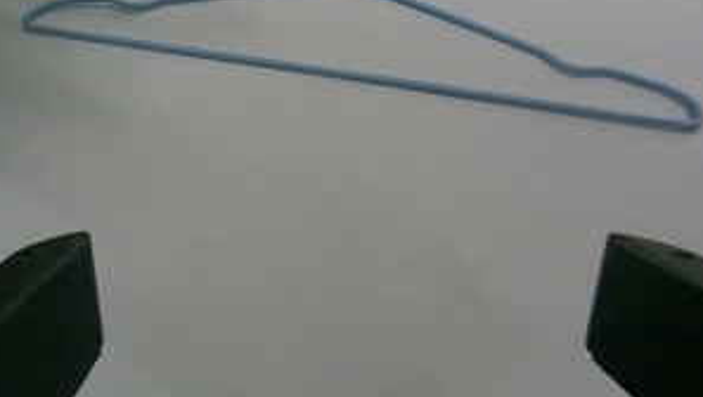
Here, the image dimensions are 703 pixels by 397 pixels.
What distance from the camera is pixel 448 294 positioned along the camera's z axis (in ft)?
0.71

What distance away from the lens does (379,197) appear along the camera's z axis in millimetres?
248

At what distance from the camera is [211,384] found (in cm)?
18.3

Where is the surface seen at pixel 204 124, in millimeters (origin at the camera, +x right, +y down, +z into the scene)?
(-78, -40, 270)

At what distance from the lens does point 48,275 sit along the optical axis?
7.1 cm

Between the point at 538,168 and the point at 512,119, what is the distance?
36 millimetres

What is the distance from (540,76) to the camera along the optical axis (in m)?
0.31

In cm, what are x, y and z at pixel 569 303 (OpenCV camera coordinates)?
(8.9, 4.4, 22.0)

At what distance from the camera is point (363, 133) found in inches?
10.77

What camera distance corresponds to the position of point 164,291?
205mm

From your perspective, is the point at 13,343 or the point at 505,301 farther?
the point at 505,301

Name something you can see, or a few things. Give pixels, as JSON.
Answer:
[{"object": "hanger", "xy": [360, 76]}]

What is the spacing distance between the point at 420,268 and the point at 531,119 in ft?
0.39

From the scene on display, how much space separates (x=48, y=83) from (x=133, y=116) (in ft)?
0.20

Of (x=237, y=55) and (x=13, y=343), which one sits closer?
(x=13, y=343)

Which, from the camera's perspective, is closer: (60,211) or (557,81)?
(60,211)

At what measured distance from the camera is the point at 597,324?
0.10 m

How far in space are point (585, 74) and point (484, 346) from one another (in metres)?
0.19
